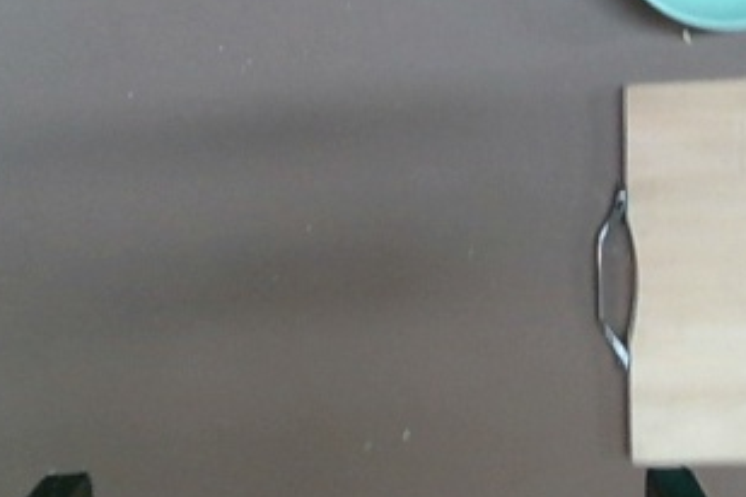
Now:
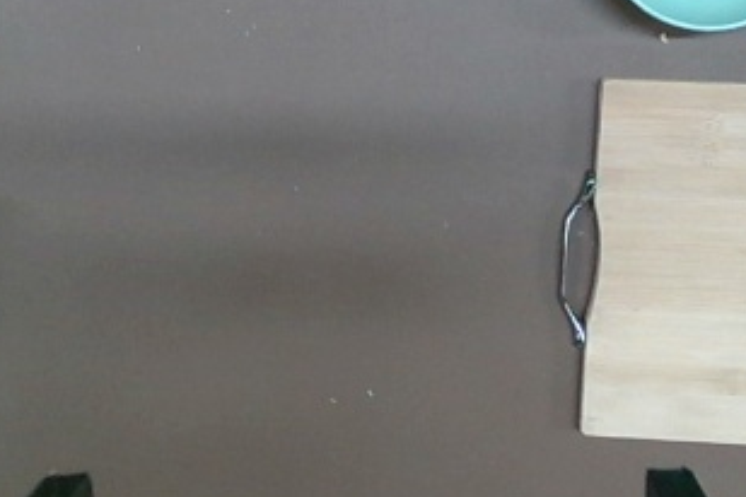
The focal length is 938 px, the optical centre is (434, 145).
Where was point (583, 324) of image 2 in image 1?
[625, 346]
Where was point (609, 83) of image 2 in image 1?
[632, 89]
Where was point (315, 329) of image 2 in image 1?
[341, 373]
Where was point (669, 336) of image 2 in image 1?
[718, 353]
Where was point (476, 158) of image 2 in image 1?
[497, 180]
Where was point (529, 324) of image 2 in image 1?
[568, 351]
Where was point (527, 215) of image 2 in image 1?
[556, 237]
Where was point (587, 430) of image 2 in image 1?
[639, 455]
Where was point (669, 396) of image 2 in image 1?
[723, 416]
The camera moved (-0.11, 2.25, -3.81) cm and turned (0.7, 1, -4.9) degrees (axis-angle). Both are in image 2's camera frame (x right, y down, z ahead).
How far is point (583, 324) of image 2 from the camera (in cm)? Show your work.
In image 1: (625, 346)
Lens distortion: small
With the camera's turn undone = (625, 346) rotated by (-0.7, -1, 4.9) degrees = (590, 372)
Disparity in y = 372 - 324 = 48 px
Pixels from centre = 372 - 145 = 227 px
Depth = (focal length × move down - pixels from centre × move ahead) / disparity = (938 × 2.25 - 227 × (-3.81)) / 48 = (2110.5 - (-864.87)) / 48 = 2975.37 / 48 = 62.0 cm
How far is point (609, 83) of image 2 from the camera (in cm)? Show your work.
In image 1: (632, 89)
Lens distortion: small
With the camera's turn undone = (632, 89) rotated by (-0.7, -1, 4.9) degrees = (618, 117)
Disparity in y = 117 - 83 = 34 px
Pixels from centre = 117 - 145 = -28 px
Depth = (focal length × move down - pixels from centre × move ahead) / disparity = (938 × 2.25 - (-28) × (-3.81)) / 34 = (2110.5 - 106.68) / 34 = 2003.82 / 34 = 58.9 cm
